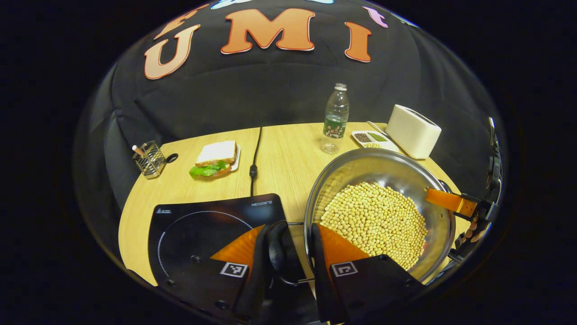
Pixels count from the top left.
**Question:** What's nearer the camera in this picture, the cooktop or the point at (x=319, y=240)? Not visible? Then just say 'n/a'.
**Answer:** point at (x=319, y=240)

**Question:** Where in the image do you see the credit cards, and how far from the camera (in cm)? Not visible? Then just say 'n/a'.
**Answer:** n/a

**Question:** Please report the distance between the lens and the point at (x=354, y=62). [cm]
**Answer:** 44.6

